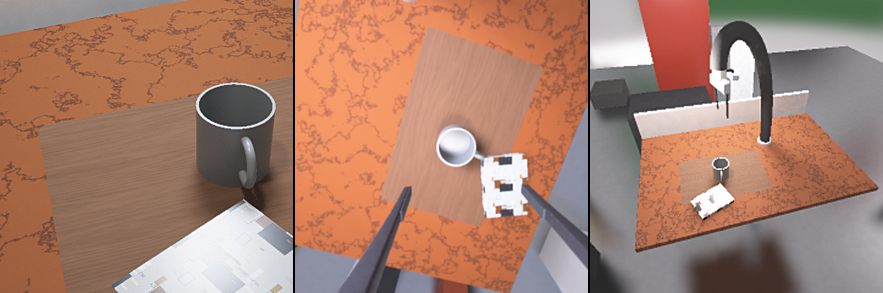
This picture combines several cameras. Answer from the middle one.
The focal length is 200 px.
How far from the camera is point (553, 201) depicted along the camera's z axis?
61.18 inches

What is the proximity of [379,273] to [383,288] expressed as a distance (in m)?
1.319

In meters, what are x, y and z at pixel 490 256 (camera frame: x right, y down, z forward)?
(0.149, 0.336, 0.596)

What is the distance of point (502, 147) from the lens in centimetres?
52.8

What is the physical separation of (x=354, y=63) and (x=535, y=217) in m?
0.648

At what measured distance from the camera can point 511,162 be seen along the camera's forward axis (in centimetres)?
51.5

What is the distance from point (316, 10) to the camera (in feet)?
1.541

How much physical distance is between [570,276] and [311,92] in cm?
174.4

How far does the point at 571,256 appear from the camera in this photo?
133.1cm

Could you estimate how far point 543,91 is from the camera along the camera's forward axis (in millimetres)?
497

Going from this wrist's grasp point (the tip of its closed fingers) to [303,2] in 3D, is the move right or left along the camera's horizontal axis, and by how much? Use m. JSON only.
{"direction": "left", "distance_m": 0.341}

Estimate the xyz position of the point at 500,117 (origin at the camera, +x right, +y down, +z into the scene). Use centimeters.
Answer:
(15.6, -7.5, 51.2)

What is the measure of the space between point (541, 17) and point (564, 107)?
0.736 feet

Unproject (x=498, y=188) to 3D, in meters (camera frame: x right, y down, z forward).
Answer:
(0.155, 0.112, 0.530)

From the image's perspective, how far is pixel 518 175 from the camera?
52.1 centimetres

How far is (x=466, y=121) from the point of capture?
0.515m

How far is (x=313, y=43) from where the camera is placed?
0.484 metres

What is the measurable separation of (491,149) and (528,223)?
0.821ft

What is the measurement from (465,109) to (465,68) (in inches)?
3.98

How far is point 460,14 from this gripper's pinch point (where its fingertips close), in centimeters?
46.9
